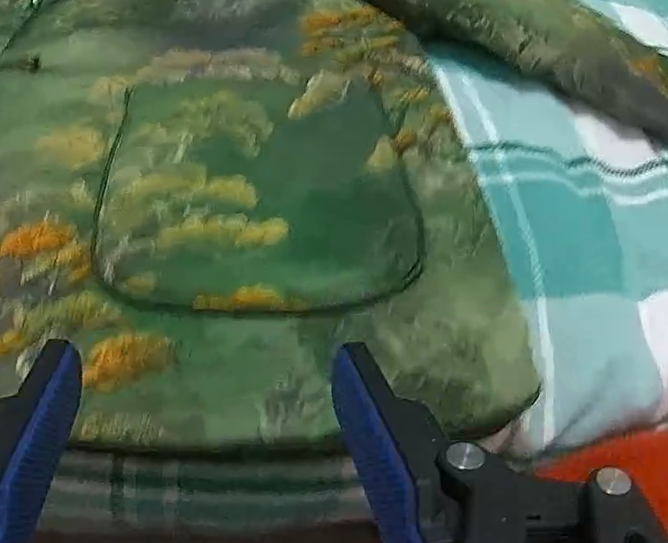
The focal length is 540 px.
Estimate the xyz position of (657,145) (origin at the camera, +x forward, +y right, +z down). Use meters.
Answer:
(0.349, 0.255, -0.083)

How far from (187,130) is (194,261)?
8.0cm

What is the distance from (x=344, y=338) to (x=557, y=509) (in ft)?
0.412

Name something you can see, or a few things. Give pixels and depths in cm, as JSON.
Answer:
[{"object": "large green jacket", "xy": [177, 126], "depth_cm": 25.0}, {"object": "teal checked bed", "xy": [648, 265], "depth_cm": 28.8}]

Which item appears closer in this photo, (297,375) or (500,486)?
(500,486)

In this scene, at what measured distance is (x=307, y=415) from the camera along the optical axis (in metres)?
0.181

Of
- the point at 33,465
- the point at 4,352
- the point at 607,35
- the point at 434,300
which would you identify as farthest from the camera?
the point at 607,35

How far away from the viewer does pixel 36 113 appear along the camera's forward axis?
0.810ft

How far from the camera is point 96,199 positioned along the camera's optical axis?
0.714 ft

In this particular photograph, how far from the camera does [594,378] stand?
24.8 centimetres

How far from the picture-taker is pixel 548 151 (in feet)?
1.045

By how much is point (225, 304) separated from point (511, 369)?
0.114m

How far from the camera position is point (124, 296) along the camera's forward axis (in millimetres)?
193

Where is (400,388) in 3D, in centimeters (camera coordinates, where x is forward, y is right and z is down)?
(18.9, 2.5, 4.2)

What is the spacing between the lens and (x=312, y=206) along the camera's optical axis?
23.2 centimetres

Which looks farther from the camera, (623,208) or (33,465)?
(623,208)

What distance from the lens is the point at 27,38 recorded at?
29.1 cm

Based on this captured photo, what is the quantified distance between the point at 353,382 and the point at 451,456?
0.030 meters
